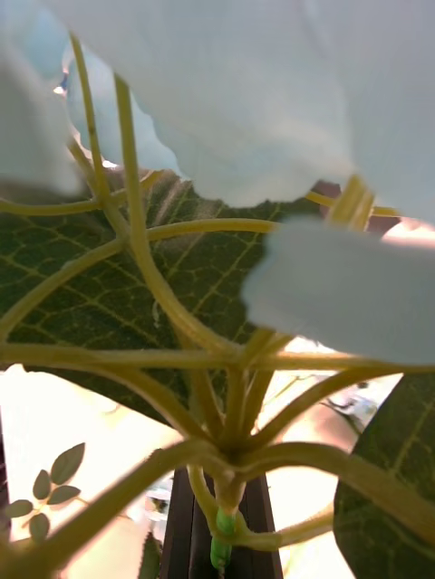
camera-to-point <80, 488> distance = 0.58m
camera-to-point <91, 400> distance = 0.71m
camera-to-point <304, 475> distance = 0.45m
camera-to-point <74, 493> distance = 0.57m
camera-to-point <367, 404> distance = 0.48m
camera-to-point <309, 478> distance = 0.45m
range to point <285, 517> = 0.43m
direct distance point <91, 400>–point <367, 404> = 0.51m
